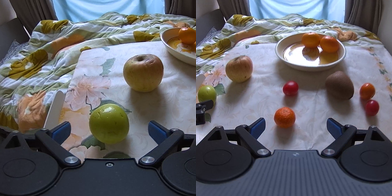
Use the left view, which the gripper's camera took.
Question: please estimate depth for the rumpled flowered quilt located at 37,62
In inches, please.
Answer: 31.0

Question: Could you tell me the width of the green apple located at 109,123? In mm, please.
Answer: 51

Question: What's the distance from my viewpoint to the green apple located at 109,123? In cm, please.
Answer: 15.4

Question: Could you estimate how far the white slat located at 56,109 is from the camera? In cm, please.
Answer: 21.2

